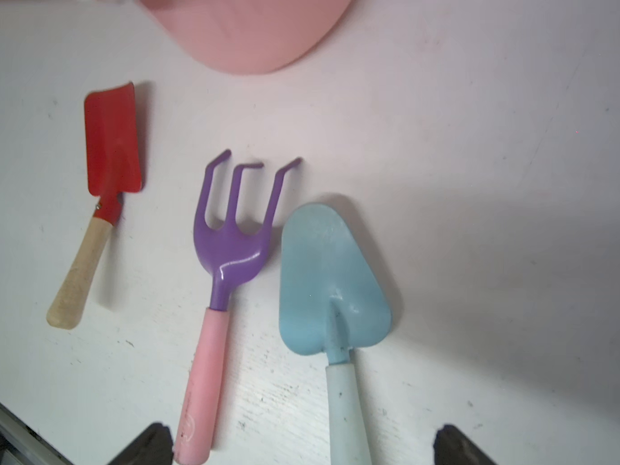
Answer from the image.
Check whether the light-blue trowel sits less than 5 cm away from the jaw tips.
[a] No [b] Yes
[a] No
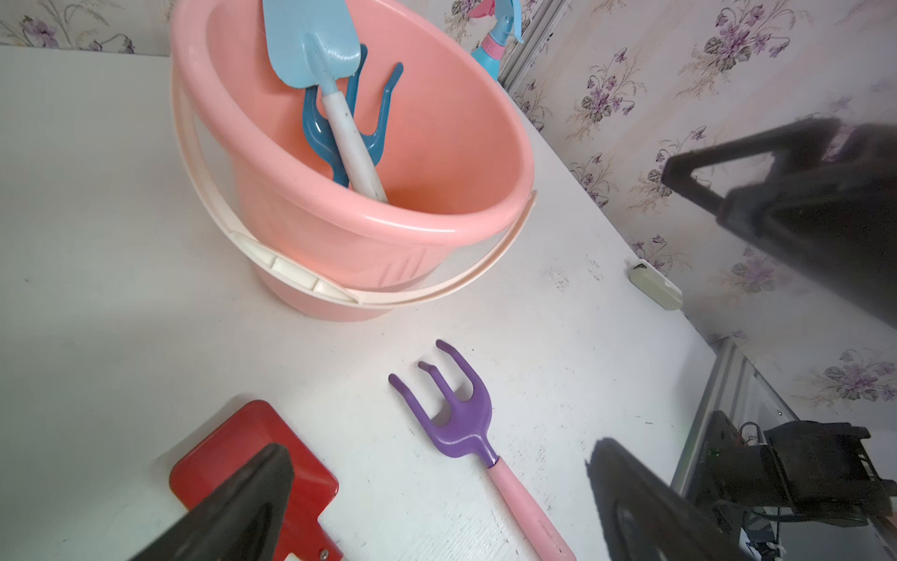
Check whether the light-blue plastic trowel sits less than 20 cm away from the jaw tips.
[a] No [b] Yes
[a] No
